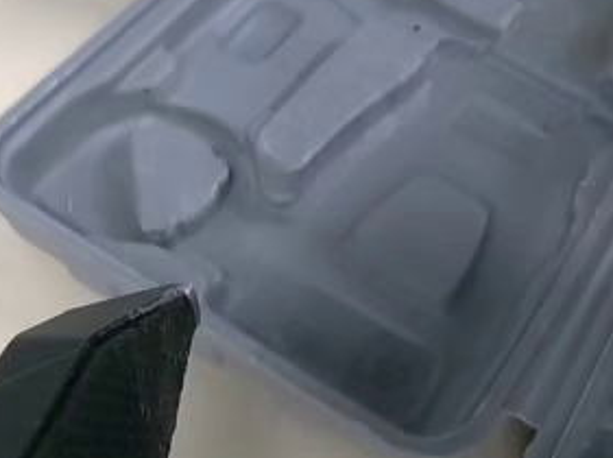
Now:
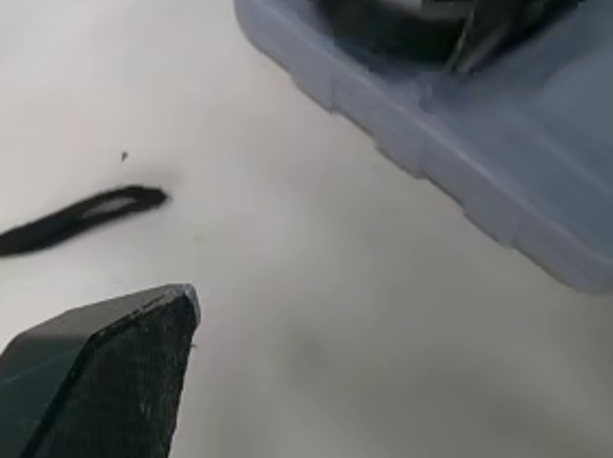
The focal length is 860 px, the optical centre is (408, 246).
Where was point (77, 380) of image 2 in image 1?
on the gripper
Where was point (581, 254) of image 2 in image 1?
[392, 442]
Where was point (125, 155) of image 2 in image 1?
out of view
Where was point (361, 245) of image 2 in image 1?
hidden
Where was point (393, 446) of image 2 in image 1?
out of view
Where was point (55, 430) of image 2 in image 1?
on the gripper
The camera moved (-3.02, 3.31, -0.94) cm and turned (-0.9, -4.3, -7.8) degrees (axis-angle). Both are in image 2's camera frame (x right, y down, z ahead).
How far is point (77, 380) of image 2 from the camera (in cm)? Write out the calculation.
Match in image 1: it moves with the camera, so can't triangulate
Estimated depth ≈ 7.1 cm
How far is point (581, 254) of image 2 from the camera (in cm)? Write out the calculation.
Match in image 1: (392, 442)
Lens distortion: small
Without the rotation = (392, 442) rotated by (0.9, 4.3, 7.8) degrees = (431, 428)
Disparity in y = 428 − 254 = 174 px
Pixels from centre = 428 − 246 = 182 px
Depth = (focal length × move down − pixels from centre × move ahead) ÷ disparity = (860 × 3.31 − 182 × (-0.94)) ÷ 174 = (2846.6 − (-171.08)) ÷ 174 = 3017.68 ÷ 174 = 17.3 cm
